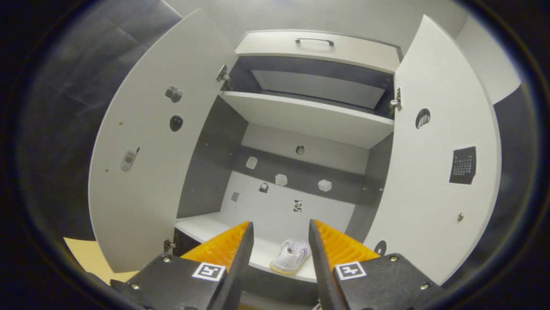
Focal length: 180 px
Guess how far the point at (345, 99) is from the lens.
The point at (345, 99) sits about 569 mm away.
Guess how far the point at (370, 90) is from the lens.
The point at (370, 90) sits about 440 mm away.
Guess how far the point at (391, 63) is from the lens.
The point at (391, 63) sits about 304 mm away.
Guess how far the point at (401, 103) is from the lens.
The point at (401, 103) sits about 267 mm away.
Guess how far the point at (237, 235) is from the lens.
The point at (237, 235) sits about 115 mm away.
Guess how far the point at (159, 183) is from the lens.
The point at (159, 183) sits about 328 mm away.
